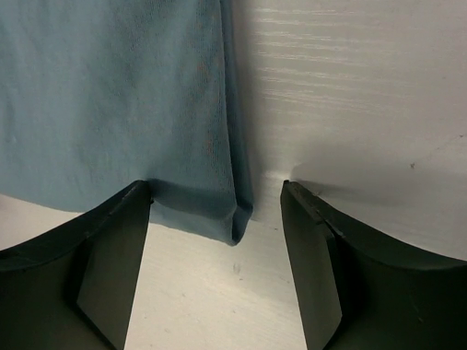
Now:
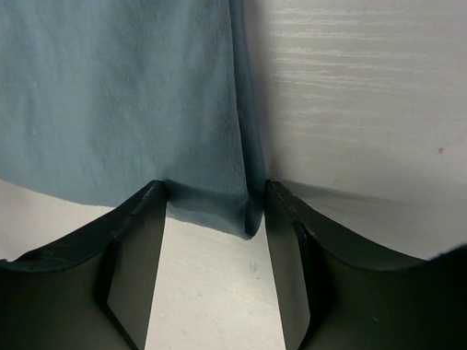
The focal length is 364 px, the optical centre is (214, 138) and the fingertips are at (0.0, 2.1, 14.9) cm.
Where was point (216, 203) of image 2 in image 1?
[203, 211]
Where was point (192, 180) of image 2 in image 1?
[180, 190]
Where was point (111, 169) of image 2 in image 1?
[99, 179]
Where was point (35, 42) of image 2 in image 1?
[16, 50]
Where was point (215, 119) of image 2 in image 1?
[207, 134]
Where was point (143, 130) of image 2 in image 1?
[132, 142]
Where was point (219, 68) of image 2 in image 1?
[212, 87]
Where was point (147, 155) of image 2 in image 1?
[136, 166]
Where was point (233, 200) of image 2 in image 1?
[221, 208]
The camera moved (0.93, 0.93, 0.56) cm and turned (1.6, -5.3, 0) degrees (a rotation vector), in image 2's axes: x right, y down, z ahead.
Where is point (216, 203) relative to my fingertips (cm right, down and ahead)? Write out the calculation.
Same point in image 1: (203, 211)
Lens distortion: small
Without the rotation = (203, 211) rotated by (-1.6, 5.3, 0) degrees = (237, 222)
Parallax in x = 237 - 216 = 21 px
Pixels from centre = 237 - 214 = 23 px
Depth = (focal length × move right - pixels from centre × move ahead) / parallax = (364 × 0.93 - 23 × 0.56) / 21 = (338.52 - 12.88) / 21 = 325.64 / 21 = 15.5 cm
Right of the camera = (x - centre x) × depth / focal length = (216 - 214) × 15.5 / 364 = 0.1 cm
Down from the camera = (y - centre y) × depth / focal length = (203 - 138) × 15.5 / 364 = 2.8 cm
Offset = (right, down, depth) - fingertips = (0.1, 2.8, 15.5) - (0.0, 2.1, 14.9) = (0.1, 0.7, 0.6) cm
If I closed now, would that point be between the fingertips? yes
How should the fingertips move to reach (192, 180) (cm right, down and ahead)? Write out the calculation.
Same point in image 1: (180, 190)
Lens distortion: small
Without the rotation = (180, 190) rotated by (-1.6, 5.3, 0) degrees = (214, 200)
Parallax in x = 214 - 192 = 22 px
Pixels from centre = 214 - 214 = 0 px
Depth = (focal length × move right - pixels from centre × move ahead) / parallax = (364 × 0.93 - 0 × 0.56) / 22 = (338.52 - 0) / 22 = 338.52 / 22 = 15.4 cm
Right of the camera = (x - centre x) × depth / focal length = (192 - 214) × 15.4 / 364 = -0.9 cm
Down from the camera = (y - centre y) × depth / focal length = (180 - 138) × 15.4 / 364 = 1.8 cm
Offset = (right, down, depth) - fingertips = (-0.9, 1.8, 15.4) - (0.0, 2.1, 14.9) = (-0.9, -0.3, 0.5) cm
If I closed now, would that point be between the fingertips? maybe
